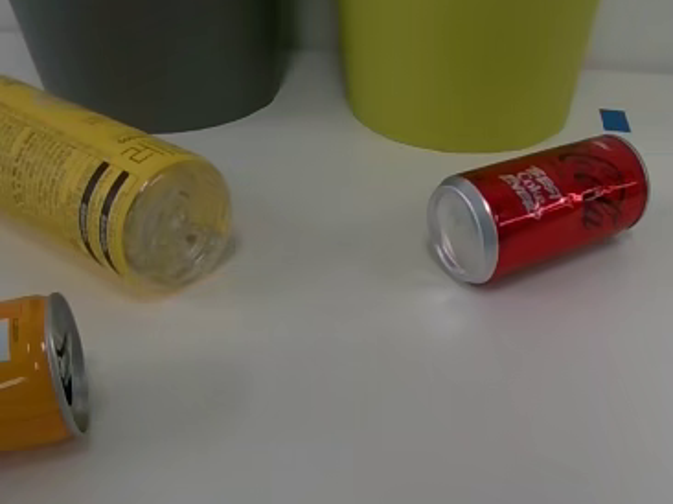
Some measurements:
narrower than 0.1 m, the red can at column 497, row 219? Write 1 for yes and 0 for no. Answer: 1
